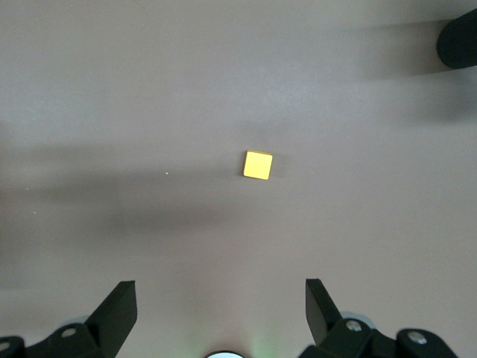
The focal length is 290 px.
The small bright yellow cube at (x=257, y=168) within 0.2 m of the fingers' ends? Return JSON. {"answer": false}
